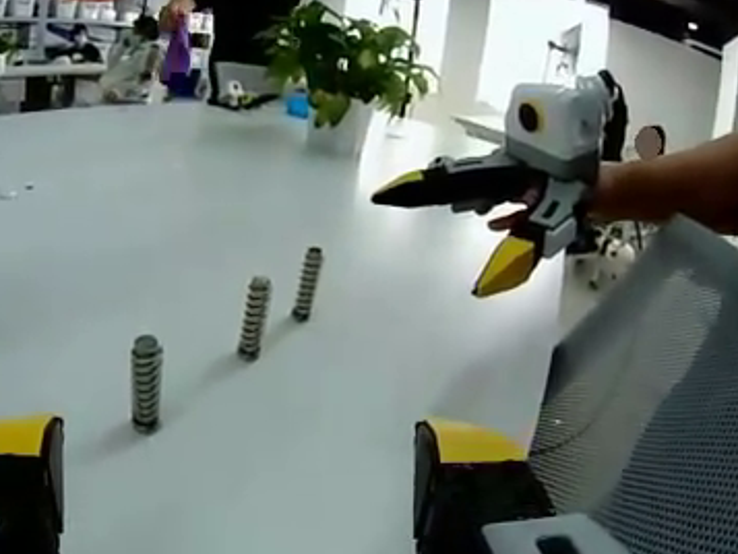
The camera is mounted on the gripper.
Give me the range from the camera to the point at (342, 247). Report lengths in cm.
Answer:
49.7 centimeters
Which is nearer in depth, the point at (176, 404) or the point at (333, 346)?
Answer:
The point at (176, 404)
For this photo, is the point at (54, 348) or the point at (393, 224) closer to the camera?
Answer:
The point at (54, 348)
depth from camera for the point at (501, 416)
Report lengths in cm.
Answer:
29.6 centimeters
